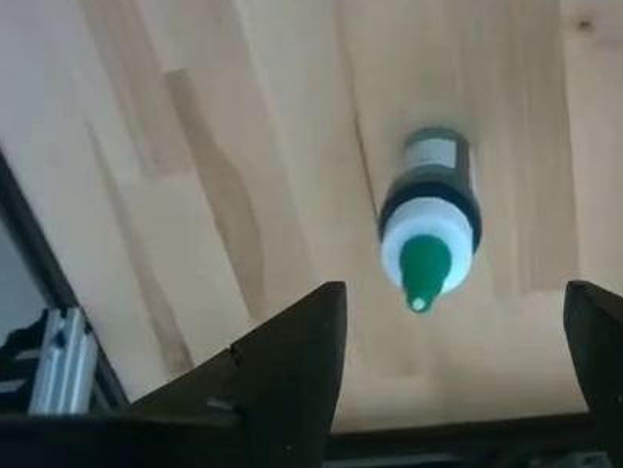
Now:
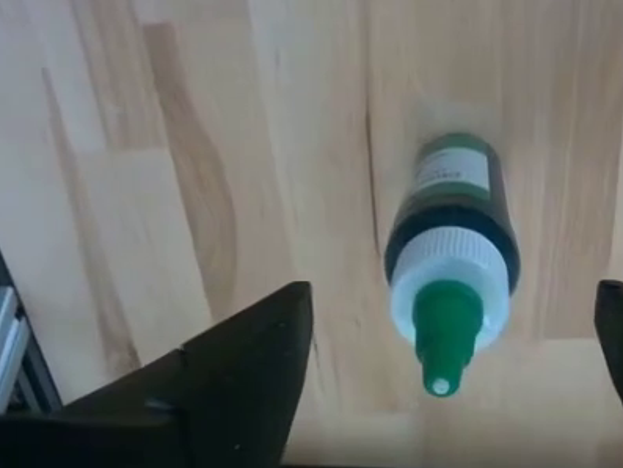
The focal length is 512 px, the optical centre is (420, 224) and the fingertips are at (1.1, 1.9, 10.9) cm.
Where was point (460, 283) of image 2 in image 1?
[432, 236]
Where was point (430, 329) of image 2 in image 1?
[410, 268]
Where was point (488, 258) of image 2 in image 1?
[454, 218]
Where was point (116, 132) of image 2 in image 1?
[151, 164]
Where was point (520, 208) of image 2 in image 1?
[493, 182]
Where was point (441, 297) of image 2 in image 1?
[418, 247]
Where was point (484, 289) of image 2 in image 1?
[450, 240]
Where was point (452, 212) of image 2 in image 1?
[423, 187]
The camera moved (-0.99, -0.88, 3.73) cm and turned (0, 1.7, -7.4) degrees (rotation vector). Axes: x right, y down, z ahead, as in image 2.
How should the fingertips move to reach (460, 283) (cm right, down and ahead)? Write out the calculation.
Match in image 1: (432, 236)
Lens distortion: small
Corrected for the turn = (432, 236) rotated by (0, -1.7, 7.4) degrees = (415, 236)
Parallax in y = 236 - 283 = -47 px
Pixels from centre = 236 - 224 = 12 px
Depth = (focal length * move down - pixels from centre * move ahead) / parallax = (512 * (-0.88) - 12 * 3.73) / (-47) = (-450.56 - 44.76) / (-47) = -495.32 / (-47) = 10.5 cm
Right of the camera = (x - centre x) * depth / focal length = (460 - 420) * 10.5 / 512 = 0.8 cm
Down from the camera = (y - centre y) * depth / focal length = (283 - 224) * 10.5 / 512 = 1.2 cm
Offset = (right, down, depth) - fingertips = (0.8, 1.2, 10.5) - (1.1, 1.9, 10.9) = (-0.3, -0.7, -0.4) cm
Would the fingertips close on that exact spot? yes
